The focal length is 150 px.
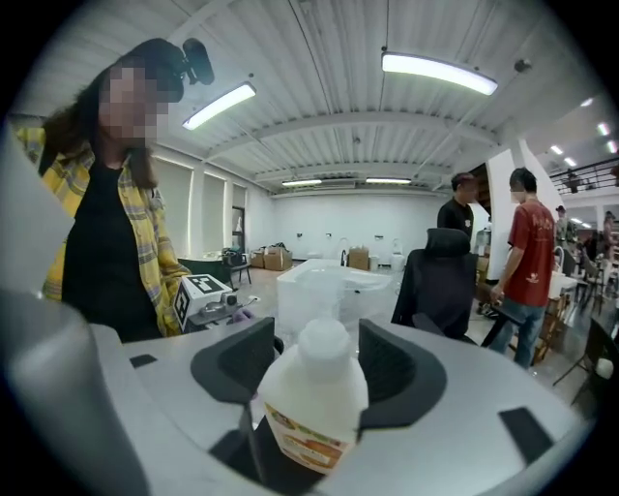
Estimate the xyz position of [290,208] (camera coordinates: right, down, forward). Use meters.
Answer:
(-0.875, -1.582, 5.616)

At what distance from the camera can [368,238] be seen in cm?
507.9

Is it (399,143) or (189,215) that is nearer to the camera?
(399,143)

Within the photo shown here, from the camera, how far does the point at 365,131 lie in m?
2.119

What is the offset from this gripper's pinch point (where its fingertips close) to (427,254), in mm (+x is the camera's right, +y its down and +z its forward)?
(730, -19, 672)

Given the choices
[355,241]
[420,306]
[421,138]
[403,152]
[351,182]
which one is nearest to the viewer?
[420,306]

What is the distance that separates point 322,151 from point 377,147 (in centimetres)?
121.4

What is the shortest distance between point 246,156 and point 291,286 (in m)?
3.394

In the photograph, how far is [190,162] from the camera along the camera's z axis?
8.449 feet

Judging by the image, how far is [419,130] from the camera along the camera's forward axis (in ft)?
5.869

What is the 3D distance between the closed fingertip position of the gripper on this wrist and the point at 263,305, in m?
2.500

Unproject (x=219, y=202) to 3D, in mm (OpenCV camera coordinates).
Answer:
(-2719, -1330, 3714)

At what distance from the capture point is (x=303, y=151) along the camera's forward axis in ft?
9.717

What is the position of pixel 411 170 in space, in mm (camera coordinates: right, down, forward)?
(2514, -1983, 3048)

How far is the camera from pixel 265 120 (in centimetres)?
189.5

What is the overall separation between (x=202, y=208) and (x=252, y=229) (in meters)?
1.848

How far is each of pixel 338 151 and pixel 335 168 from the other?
2.106 ft

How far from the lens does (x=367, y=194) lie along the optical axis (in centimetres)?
485.6

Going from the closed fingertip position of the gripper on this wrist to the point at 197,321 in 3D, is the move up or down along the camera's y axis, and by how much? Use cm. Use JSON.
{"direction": "down", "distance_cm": 4.3}

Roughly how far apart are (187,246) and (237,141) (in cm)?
273.6

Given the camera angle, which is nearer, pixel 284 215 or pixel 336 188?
pixel 336 188

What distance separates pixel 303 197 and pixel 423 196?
14.361 feet

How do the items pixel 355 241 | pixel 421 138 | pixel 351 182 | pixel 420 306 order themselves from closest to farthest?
1. pixel 420 306
2. pixel 421 138
3. pixel 351 182
4. pixel 355 241

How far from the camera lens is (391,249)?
4879 mm

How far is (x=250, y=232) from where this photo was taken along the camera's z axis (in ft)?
15.643

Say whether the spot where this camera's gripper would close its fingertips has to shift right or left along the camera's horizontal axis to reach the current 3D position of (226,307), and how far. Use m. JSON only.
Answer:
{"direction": "left", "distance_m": 0.131}
